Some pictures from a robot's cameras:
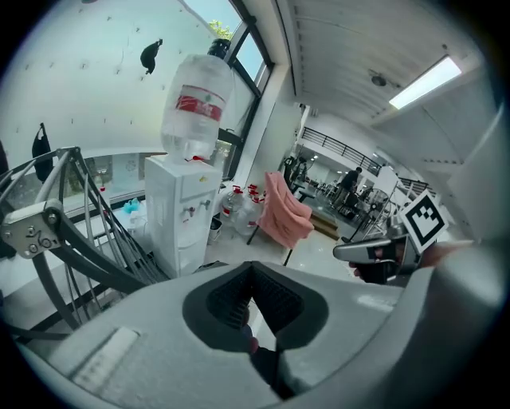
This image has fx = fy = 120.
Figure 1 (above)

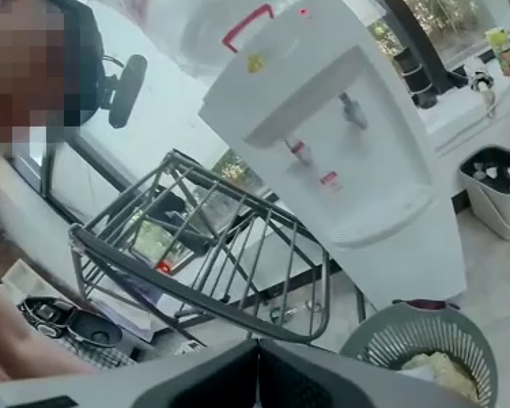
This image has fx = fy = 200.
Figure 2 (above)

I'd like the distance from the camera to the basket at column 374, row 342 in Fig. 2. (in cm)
39.2
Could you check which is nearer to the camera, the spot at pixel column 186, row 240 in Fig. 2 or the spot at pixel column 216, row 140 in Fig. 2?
spot at pixel column 216, row 140 in Fig. 2
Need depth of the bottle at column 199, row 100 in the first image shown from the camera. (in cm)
34.7
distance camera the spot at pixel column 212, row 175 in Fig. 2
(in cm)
74.0
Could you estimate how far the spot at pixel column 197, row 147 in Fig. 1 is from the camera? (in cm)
46.3
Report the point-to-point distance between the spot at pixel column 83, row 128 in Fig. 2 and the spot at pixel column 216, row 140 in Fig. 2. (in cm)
99.4
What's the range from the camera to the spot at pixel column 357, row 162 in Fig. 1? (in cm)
410.4
